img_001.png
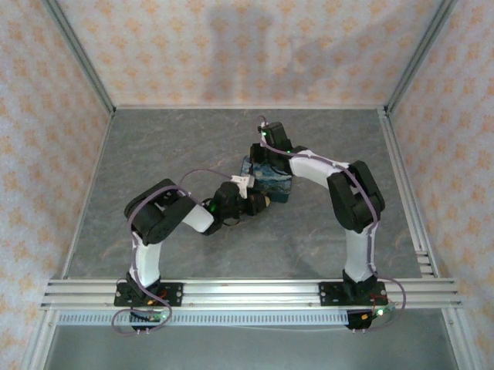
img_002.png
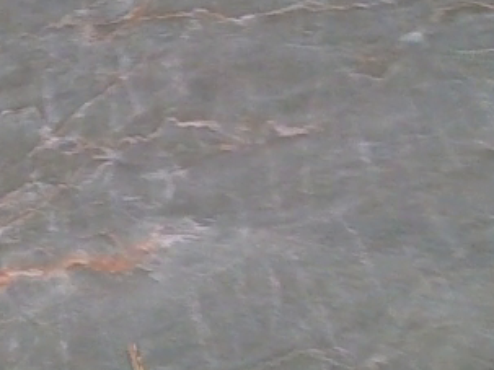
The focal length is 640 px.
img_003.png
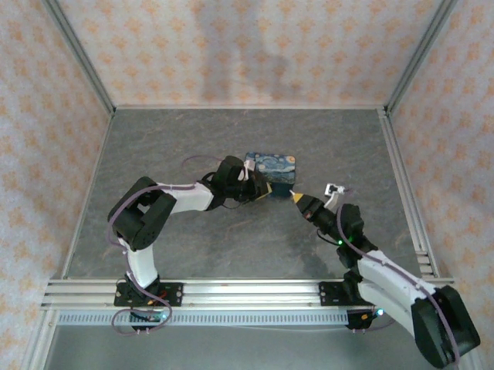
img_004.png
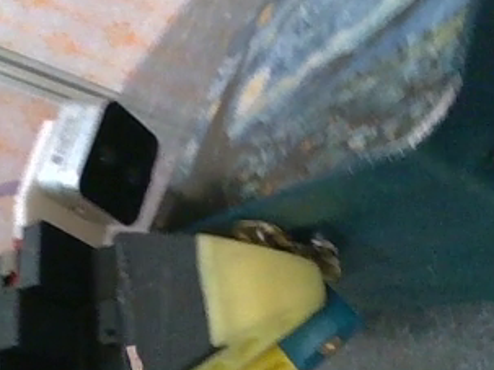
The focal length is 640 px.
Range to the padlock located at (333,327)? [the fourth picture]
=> approximately 7.6in
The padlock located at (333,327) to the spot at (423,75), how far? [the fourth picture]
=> approximately 3.2in
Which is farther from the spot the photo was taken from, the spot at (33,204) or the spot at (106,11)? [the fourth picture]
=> the spot at (106,11)
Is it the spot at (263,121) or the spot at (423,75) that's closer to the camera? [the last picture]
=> the spot at (423,75)
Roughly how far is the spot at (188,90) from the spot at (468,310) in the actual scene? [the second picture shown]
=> approximately 4.2in
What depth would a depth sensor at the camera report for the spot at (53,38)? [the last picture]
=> approximately 34.2in
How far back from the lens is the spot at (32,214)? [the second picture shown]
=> approximately 8.4in
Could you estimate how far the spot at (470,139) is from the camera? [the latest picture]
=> approximately 5.6in
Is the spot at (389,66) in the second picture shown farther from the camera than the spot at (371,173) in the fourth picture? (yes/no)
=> yes
